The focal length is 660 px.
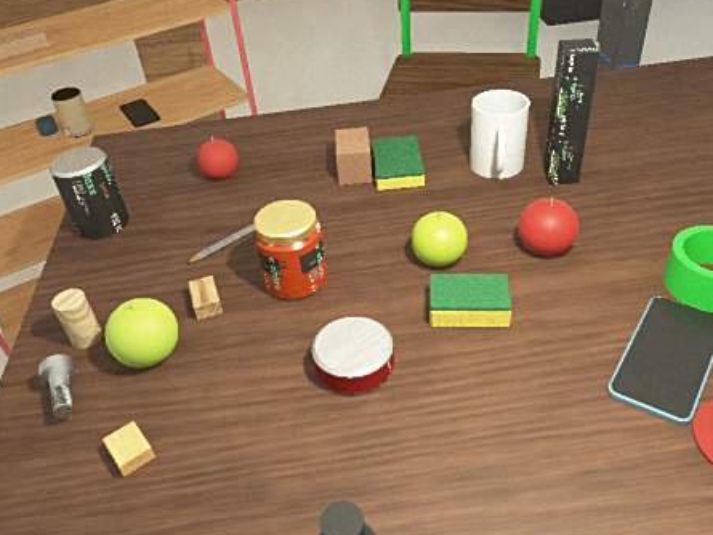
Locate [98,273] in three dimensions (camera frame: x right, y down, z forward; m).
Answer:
(-0.338, 0.007, 0.867)

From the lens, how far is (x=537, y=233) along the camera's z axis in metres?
0.79

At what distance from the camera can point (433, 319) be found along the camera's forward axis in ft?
2.41

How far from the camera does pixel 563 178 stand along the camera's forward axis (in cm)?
93.0

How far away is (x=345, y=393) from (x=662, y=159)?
2.003ft

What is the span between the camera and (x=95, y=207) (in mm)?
888

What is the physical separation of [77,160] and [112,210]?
0.258 ft

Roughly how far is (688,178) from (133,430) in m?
0.79

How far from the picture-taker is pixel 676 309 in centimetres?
72.3

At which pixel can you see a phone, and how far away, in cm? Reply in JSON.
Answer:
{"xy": [668, 359], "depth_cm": 67.1}

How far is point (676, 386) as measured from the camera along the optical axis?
2.116 feet

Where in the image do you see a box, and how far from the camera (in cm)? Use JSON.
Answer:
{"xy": [353, 156], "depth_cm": 94.9}

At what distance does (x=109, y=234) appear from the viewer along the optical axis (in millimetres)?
920

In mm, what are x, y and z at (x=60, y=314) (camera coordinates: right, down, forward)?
(-327, 52, 729)

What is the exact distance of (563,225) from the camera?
77.9cm

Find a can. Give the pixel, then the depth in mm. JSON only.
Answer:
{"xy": [353, 354], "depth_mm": 675}

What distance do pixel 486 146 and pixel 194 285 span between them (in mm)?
446
